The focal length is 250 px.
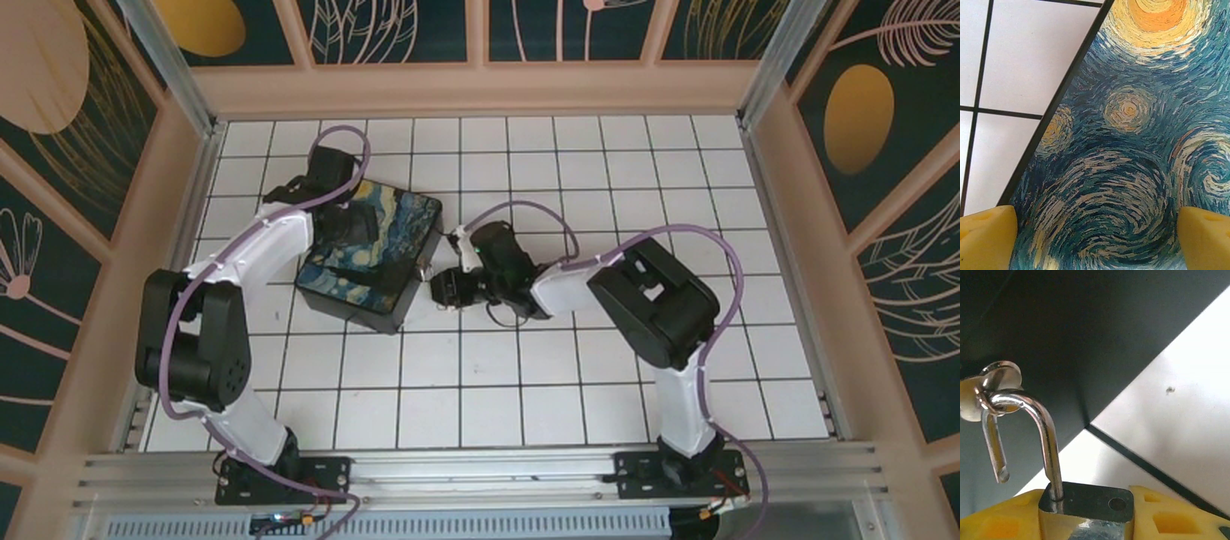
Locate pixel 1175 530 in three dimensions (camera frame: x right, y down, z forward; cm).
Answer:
(2.3, 3.6, 7.2)

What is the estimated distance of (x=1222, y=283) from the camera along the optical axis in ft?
0.32

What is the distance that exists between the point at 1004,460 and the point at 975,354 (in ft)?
0.11

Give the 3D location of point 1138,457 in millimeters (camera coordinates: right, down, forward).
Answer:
(18, 22, 102)

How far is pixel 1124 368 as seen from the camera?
0.337 feet

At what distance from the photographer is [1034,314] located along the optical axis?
0.06 m

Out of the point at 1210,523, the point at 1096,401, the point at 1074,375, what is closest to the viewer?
the point at 1210,523

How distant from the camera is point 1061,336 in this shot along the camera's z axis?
0.237 ft

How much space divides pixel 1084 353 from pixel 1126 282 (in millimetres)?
24

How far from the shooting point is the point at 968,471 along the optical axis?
96 millimetres

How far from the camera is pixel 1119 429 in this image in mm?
110

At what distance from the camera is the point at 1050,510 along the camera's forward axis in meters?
0.07

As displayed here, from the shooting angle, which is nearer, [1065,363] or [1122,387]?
[1065,363]

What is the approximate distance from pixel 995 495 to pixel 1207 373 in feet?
0.38

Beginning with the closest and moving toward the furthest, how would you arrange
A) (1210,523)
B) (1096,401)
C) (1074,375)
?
1. (1210,523)
2. (1074,375)
3. (1096,401)

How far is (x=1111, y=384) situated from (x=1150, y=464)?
37 millimetres

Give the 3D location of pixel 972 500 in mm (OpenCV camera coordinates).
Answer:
(-61, 48, 117)

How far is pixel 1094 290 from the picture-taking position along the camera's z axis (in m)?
0.07

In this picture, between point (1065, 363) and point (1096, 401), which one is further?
point (1096, 401)

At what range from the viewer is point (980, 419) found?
0.07m

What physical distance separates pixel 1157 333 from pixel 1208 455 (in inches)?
1.93

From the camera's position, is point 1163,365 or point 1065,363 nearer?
point 1065,363

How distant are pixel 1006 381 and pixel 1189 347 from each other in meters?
0.07
